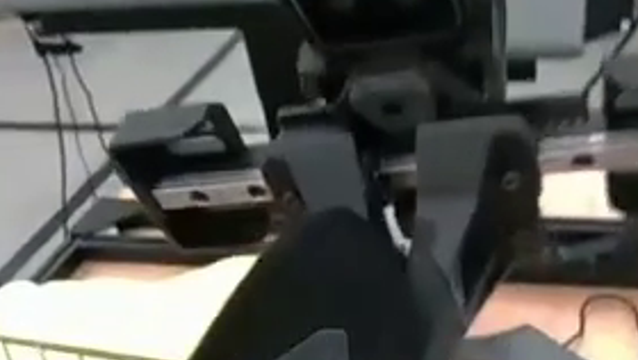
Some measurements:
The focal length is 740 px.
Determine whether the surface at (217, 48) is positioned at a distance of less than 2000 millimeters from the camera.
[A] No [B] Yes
[A]

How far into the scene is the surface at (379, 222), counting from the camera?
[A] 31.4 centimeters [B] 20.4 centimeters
[B]

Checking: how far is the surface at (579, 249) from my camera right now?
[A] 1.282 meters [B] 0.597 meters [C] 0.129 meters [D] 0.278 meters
[B]

